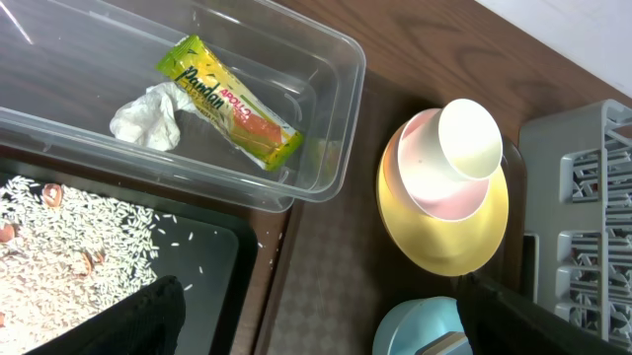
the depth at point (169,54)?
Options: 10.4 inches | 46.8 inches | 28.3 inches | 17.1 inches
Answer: 10.4 inches
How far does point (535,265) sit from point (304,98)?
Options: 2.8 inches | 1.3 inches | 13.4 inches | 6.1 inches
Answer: 13.4 inches
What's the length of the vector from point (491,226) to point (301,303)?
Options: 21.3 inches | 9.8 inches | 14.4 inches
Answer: 9.8 inches
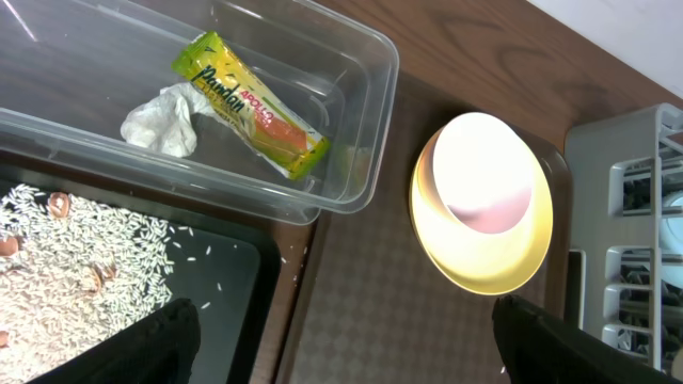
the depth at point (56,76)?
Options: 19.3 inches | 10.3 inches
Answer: 10.3 inches
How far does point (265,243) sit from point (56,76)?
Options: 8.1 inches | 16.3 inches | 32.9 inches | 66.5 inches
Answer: 8.1 inches
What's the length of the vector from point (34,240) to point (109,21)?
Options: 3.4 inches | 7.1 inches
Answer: 7.1 inches
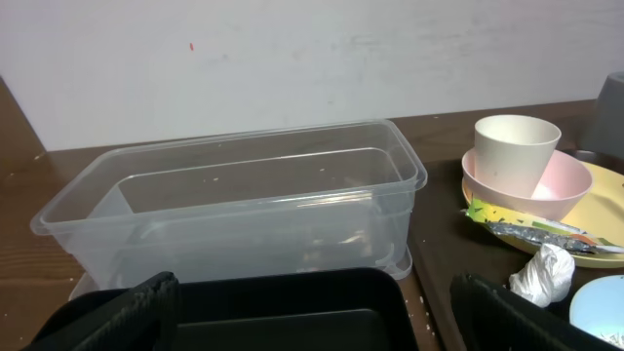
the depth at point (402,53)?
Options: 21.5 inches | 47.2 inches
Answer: 21.5 inches
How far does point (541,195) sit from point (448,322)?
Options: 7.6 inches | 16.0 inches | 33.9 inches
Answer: 7.6 inches
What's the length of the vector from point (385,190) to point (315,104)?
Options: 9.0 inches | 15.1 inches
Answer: 15.1 inches
